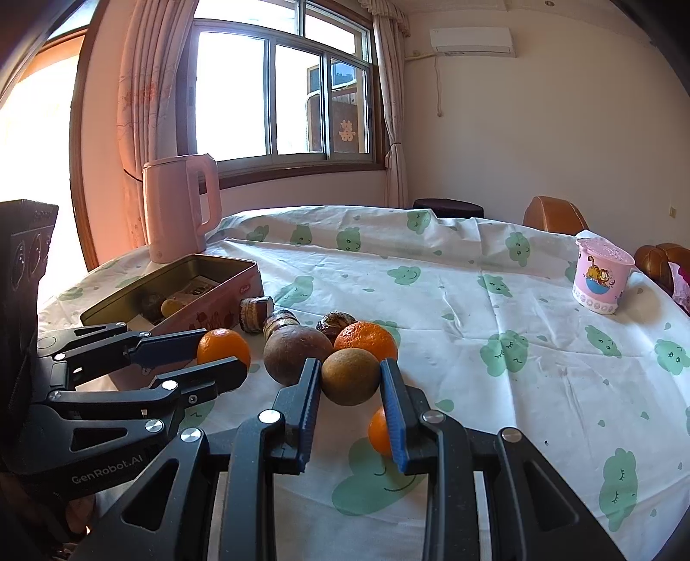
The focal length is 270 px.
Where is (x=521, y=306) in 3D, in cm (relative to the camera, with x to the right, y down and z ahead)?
(20.4, 1.0, 26.5)

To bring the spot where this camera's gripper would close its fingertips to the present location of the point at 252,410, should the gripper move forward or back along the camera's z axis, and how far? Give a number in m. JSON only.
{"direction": "forward", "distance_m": 0.032}

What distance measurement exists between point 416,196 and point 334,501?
8.672ft

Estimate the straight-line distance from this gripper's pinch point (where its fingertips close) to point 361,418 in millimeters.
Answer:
50

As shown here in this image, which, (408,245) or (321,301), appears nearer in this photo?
(321,301)

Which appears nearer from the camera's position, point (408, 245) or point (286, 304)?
point (286, 304)

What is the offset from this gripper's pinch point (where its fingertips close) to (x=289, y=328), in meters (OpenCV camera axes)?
(-0.040, -0.016, 0.043)

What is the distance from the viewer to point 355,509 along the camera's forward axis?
10.2 centimetres

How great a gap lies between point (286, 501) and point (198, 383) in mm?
76

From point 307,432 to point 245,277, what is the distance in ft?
0.705

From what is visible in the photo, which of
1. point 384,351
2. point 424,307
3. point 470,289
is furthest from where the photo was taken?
point 470,289

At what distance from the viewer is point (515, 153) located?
1.689 meters

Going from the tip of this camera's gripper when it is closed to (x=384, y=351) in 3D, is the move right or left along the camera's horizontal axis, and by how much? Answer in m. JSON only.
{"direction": "right", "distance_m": 0.023}

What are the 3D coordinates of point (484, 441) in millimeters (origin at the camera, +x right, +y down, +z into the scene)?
(43, 45, 66)

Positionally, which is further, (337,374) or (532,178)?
(532,178)

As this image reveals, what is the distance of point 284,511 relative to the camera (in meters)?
0.100

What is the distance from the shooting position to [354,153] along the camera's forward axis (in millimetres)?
1954

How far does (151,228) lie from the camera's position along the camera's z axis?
42.0 cm

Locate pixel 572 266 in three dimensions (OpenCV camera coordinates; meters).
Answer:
(0.372, -0.050, 0.318)

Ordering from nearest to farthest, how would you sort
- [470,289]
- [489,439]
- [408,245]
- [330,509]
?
[489,439]
[330,509]
[470,289]
[408,245]

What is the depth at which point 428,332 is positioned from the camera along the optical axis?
234 millimetres

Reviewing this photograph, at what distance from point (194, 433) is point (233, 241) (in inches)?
19.14

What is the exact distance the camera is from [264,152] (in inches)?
53.76

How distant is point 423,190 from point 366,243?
225.8cm

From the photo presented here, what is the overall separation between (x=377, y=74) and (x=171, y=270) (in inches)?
98.03

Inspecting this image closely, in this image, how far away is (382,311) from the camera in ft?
0.886

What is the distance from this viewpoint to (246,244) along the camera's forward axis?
0.471 meters
